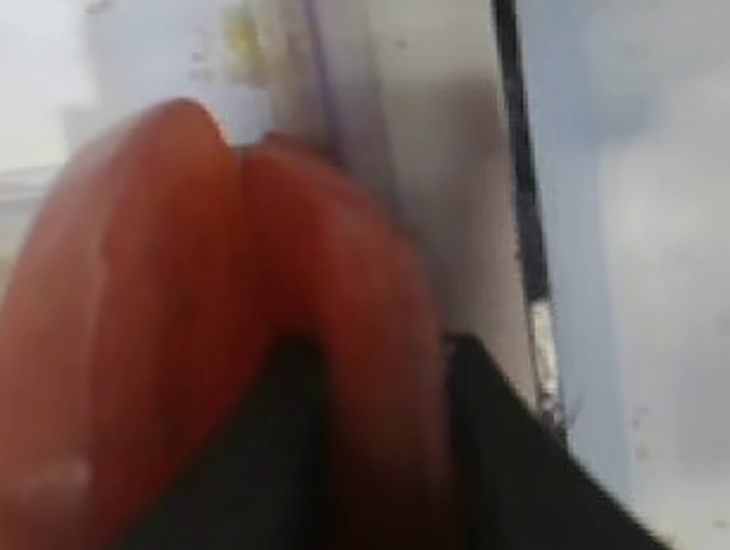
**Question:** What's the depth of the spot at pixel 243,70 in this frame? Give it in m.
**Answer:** 0.158 meters.

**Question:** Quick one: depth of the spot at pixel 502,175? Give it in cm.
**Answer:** 15.9 centimeters.

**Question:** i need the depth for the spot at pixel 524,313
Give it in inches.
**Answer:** 6.6 inches.

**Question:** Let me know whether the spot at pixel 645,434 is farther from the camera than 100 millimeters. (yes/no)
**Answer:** Yes.

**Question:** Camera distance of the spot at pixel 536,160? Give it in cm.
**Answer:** 15.7 centimeters.

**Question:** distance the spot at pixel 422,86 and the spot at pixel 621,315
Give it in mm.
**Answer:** 44 millimeters.

